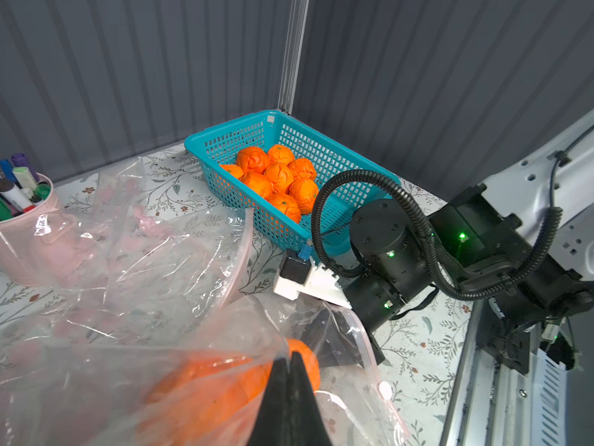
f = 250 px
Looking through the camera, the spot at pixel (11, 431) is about 23 cm away.
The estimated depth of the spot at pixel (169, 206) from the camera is 47 cm.
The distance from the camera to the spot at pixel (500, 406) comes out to 36 cm.
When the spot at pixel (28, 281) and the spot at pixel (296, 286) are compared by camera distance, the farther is the spot at pixel (28, 281).
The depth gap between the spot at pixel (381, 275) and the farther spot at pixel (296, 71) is 58 cm.
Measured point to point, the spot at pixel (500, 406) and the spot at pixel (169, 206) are 60 cm apart.
